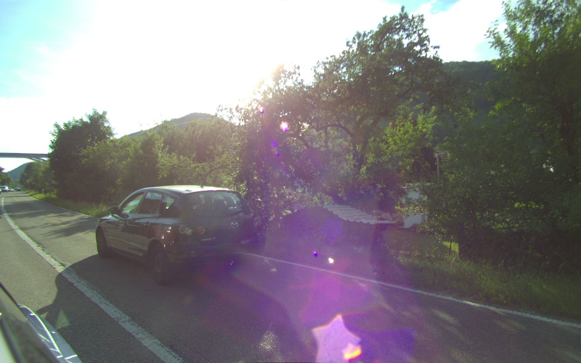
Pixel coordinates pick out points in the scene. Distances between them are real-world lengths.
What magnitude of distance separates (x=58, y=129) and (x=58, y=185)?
17.5 feet

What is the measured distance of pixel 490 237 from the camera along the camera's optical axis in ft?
19.8

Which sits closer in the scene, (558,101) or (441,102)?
(558,101)

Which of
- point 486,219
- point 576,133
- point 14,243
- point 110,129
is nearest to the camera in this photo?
point 576,133

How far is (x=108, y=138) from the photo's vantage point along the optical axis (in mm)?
30025

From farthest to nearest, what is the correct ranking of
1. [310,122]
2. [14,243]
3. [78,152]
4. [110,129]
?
[110,129], [78,152], [310,122], [14,243]

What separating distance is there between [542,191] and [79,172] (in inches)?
1183

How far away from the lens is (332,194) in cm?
1144

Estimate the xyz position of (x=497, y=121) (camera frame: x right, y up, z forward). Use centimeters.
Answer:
(463, 125, 662)

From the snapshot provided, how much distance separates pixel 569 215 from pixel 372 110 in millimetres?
5835

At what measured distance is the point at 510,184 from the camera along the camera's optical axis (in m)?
5.16

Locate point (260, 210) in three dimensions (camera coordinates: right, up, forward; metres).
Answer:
(-0.38, -0.42, 4.46)

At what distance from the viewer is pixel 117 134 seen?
3216cm

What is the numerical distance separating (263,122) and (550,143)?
7.17 metres

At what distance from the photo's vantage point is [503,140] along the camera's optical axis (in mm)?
5708

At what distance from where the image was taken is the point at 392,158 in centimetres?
1174

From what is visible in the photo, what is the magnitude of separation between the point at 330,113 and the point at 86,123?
29504mm

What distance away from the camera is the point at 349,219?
8490 mm

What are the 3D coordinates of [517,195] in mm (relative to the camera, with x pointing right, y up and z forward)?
(4014, -256, 5228)

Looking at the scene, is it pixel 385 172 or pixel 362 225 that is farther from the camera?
pixel 385 172

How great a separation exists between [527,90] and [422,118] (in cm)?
742

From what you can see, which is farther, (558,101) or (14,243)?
(14,243)

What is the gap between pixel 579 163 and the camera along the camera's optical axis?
15.9ft
